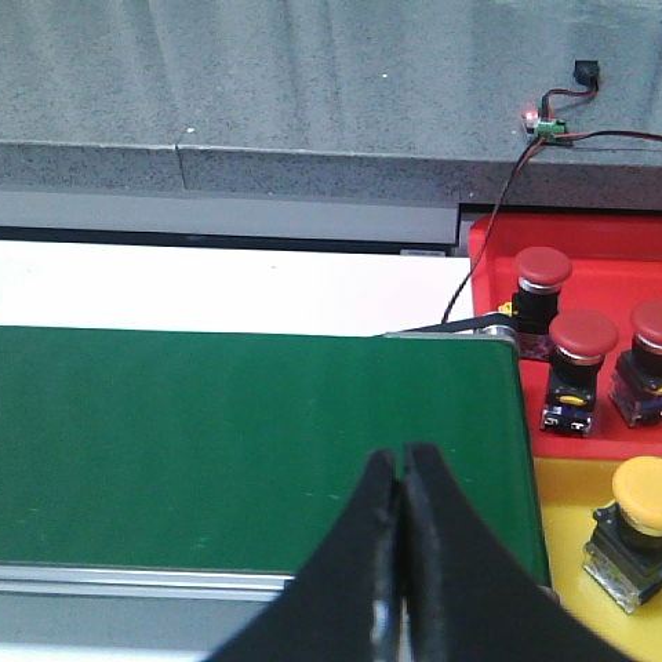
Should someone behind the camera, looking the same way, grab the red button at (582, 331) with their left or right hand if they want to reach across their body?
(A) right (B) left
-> B
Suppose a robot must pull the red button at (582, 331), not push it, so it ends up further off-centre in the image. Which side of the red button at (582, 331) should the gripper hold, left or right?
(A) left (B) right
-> B
